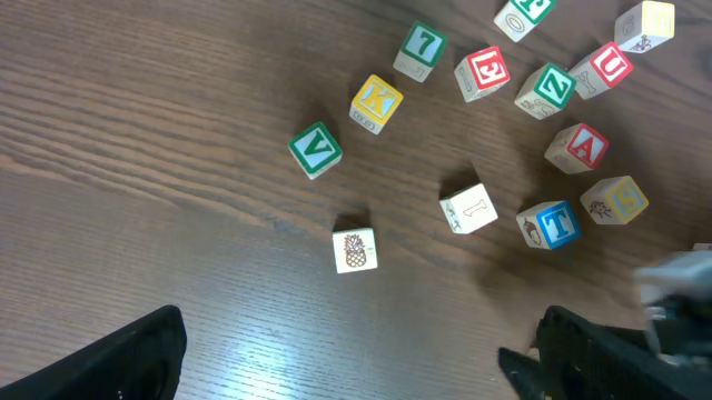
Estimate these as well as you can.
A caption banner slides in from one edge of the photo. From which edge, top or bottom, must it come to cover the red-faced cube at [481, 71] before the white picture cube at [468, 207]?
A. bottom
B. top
B.
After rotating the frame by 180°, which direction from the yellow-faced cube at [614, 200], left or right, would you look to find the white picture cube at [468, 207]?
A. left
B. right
B.
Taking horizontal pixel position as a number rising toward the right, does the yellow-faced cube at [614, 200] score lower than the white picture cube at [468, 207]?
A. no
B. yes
A.
